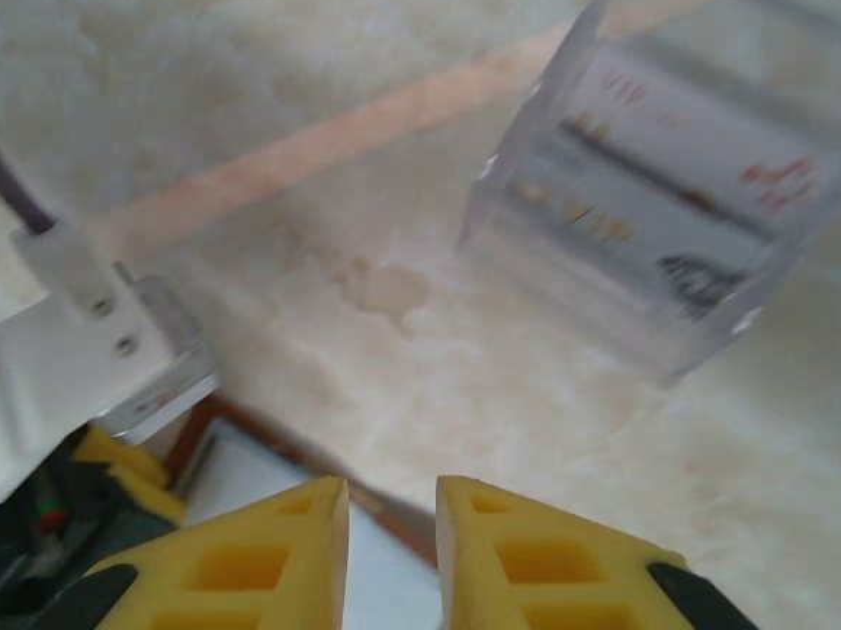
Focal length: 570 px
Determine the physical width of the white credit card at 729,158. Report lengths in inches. 1.3in
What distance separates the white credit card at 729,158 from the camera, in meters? 0.191m
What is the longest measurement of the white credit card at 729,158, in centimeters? 8.6cm
